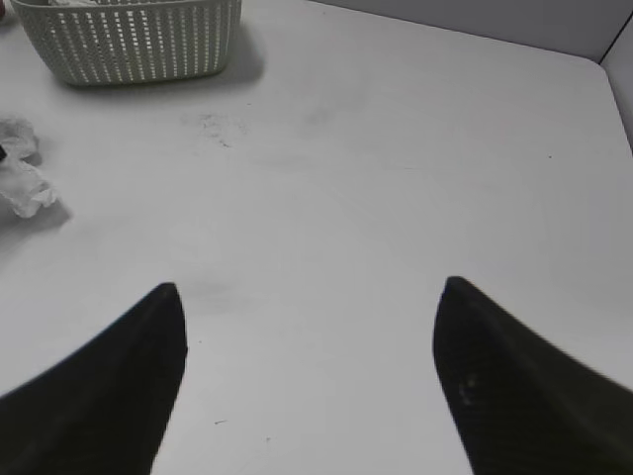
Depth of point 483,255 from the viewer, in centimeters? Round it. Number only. 41
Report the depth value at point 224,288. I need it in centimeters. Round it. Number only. 36
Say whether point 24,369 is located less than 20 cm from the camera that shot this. no
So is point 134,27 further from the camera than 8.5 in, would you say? yes
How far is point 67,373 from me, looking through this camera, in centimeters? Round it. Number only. 8
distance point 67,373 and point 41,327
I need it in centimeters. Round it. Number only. 29
